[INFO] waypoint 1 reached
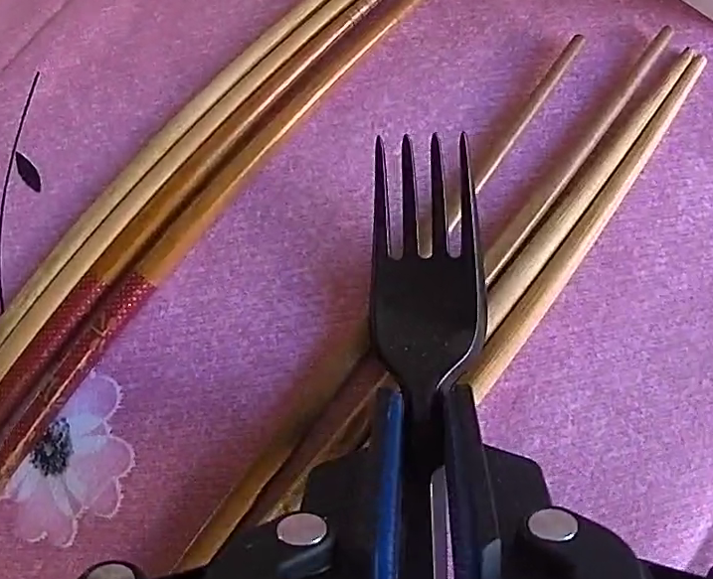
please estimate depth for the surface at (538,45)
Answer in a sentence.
Along the camera's viewing axis, the surface at (538,45) is 16.4 centimetres out.
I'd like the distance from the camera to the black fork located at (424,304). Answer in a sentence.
The distance from the camera to the black fork located at (424,304) is 13.4 centimetres.
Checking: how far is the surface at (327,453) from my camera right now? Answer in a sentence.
The surface at (327,453) lies at roughly 13.8 centimetres from the camera.
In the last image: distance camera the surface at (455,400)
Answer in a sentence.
From the lens, the surface at (455,400) is about 11.2 centimetres away.
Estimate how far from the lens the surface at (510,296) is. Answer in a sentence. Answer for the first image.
The estimated depth of the surface at (510,296) from the camera is 14.1 centimetres.
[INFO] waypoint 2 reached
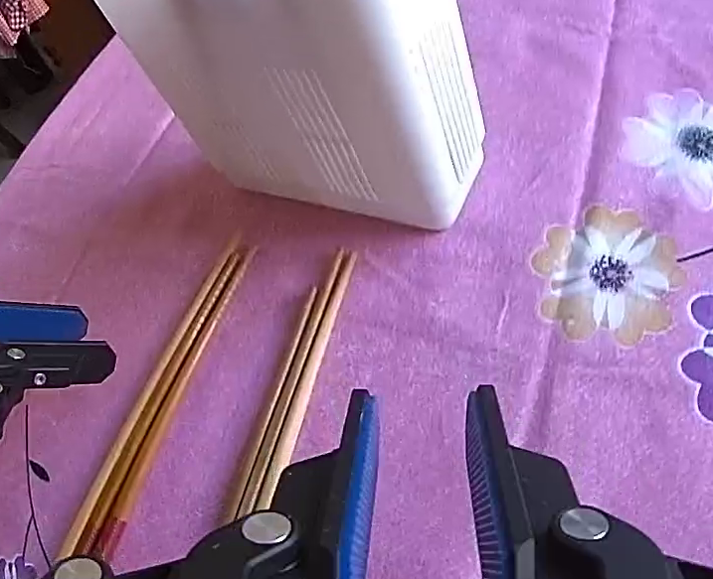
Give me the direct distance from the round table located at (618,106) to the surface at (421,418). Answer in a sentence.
The vector from the round table located at (618,106) to the surface at (421,418) has a length of 17.9 centimetres.
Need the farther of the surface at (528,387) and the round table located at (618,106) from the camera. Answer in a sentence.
Of the surface at (528,387) and the round table located at (618,106), the more remote from the camera is the round table located at (618,106).
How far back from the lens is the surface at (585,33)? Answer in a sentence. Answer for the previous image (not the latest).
The surface at (585,33) appears at a camera distance of 16.3 centimetres.
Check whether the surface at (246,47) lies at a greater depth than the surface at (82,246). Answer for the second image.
No
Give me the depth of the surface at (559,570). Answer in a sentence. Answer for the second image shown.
Measured from the camera, the surface at (559,570) is 7.3 centimetres away.
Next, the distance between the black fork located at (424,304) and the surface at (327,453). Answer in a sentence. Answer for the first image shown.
Measured point to point, the black fork located at (424,304) and the surface at (327,453) are 4.1 centimetres apart.
